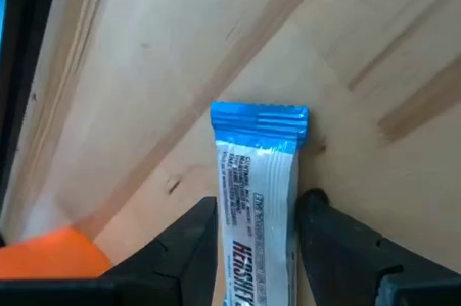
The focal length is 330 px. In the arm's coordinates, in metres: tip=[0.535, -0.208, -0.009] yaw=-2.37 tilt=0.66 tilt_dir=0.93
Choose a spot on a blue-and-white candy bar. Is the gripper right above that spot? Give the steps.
Blue-and-white candy bar: at (256, 214)
Spot straight below the gripper: (264, 210)
Error right in the image: about 0.005 m (measured parallel to the ground, though from here the point appears left of the landing spot)
Error up in the image: about 0.008 m
Image right, in the arm's axes = (cos(yaw), sin(yaw)) = (cos(-2.37), sin(-2.37)) = (-0.717, -0.697)
Image up, in the arm's axes = (-sin(yaw), cos(yaw)) = (0.697, -0.717)
Move = error right * image right + error up * image up = 0.005 * (-0.717, -0.697) + 0.008 * (0.697, -0.717) = (0.002, -0.009) m
Target = tip + move = (0.535, -0.208) + (0.002, -0.009) = (0.537, -0.217) m
Distance to move = sqrt(0.002^2 + (-0.009)^2) = 0.009 m
Lined up (within 0.02 m)? 0.009 < 0.02, so yes
